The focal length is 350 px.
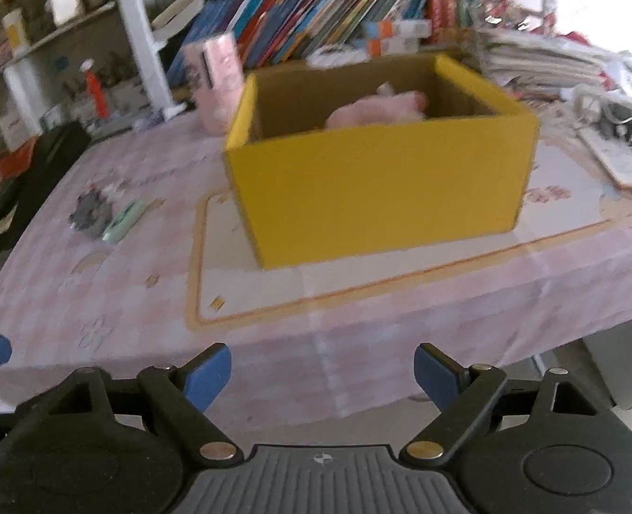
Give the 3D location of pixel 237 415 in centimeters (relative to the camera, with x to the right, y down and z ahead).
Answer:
(-7.8, 15.5, 31.6)

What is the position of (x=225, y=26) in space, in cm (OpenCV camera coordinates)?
(-20.3, -51.4, 64.4)

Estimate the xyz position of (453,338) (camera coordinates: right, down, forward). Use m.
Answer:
(0.119, 0.070, 0.285)

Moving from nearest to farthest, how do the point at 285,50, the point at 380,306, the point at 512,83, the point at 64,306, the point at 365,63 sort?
the point at 380,306, the point at 64,306, the point at 365,63, the point at 512,83, the point at 285,50

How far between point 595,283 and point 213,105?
571 millimetres

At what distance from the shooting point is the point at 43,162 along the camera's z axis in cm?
55.8

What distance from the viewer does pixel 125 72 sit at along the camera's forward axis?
2.471 ft

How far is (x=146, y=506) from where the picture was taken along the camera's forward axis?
0.040 m

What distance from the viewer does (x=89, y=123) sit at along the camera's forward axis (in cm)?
73.6

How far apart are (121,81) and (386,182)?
86.2cm

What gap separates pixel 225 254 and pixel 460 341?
0.232 m

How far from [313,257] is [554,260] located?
221 mm

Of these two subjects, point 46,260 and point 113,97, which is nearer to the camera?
point 46,260

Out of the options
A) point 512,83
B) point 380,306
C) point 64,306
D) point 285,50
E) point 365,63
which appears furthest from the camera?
point 285,50

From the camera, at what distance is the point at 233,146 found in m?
0.242

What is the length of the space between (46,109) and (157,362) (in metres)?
0.946

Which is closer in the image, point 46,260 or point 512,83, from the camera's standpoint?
point 46,260

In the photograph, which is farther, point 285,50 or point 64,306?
point 285,50

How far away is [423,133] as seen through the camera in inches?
8.88

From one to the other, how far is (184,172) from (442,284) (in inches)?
14.89

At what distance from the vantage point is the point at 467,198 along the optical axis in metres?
0.268

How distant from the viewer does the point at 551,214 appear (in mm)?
311

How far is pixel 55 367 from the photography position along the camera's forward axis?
0.838 feet
